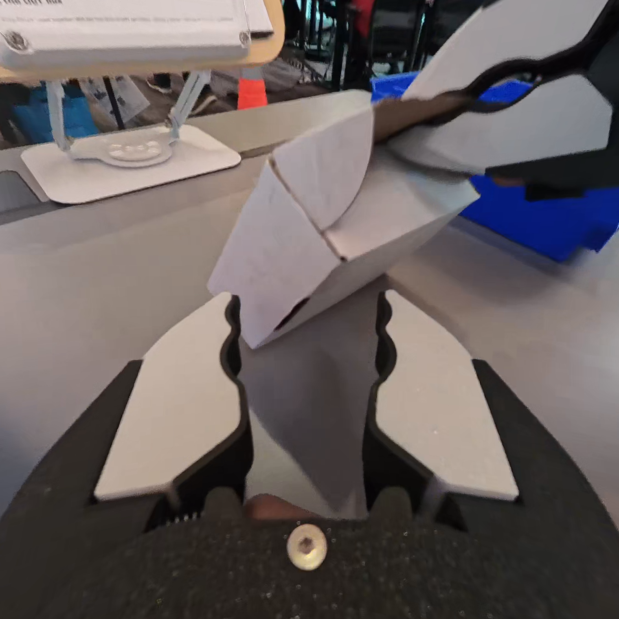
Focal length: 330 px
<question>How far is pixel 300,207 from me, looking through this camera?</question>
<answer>Close to 13.0 centimetres.</answer>
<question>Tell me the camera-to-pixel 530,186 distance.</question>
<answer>I'd estimate 14.9 centimetres.</answer>
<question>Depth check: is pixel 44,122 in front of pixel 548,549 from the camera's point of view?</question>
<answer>No</answer>
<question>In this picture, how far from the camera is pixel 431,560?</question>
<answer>About 4.6 centimetres from the camera.</answer>
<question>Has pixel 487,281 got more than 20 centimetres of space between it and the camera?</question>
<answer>Yes</answer>
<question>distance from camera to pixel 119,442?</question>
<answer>Somewhere near 6.8 centimetres.</answer>
